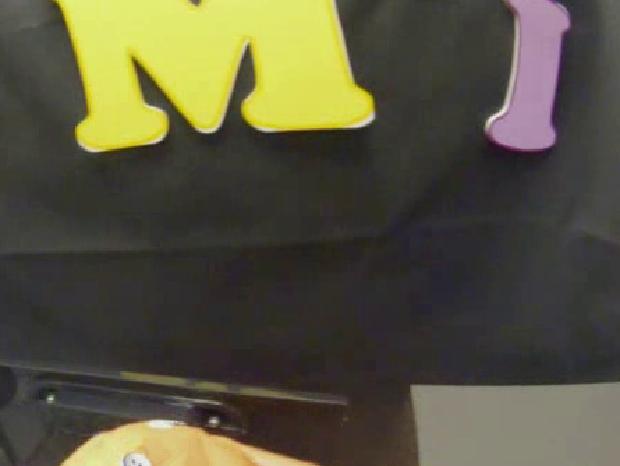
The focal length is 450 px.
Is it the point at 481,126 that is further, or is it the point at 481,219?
the point at 481,219

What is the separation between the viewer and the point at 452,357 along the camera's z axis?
30.27 inches

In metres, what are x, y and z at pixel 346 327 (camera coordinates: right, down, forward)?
(0.064, 0.168, 0.715)

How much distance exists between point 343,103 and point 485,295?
41.6 cm

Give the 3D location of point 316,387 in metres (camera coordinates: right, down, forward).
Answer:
(0.026, 0.311, 0.775)

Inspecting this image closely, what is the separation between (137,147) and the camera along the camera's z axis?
53.8 cm

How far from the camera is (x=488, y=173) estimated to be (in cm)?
61.1

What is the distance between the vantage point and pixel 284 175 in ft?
1.915

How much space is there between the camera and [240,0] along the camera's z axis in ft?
1.486

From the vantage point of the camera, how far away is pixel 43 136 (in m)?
0.508

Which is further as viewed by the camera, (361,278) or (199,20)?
(361,278)

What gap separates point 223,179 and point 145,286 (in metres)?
0.231

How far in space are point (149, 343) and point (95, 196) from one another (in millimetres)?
309

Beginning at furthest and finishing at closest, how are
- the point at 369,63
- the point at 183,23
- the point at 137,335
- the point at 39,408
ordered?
the point at 137,335, the point at 369,63, the point at 183,23, the point at 39,408

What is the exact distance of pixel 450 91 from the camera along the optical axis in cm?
54.6

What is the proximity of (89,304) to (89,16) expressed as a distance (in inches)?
19.95

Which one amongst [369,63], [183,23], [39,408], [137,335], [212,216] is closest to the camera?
[39,408]

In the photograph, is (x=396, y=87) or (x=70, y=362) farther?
(x=70, y=362)

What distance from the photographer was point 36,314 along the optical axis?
64.7 centimetres

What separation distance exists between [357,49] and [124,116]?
1.004ft

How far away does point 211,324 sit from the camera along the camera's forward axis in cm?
68.7

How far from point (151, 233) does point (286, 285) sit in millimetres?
216

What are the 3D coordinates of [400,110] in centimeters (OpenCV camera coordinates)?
(12.9, -17.8, 55.4)
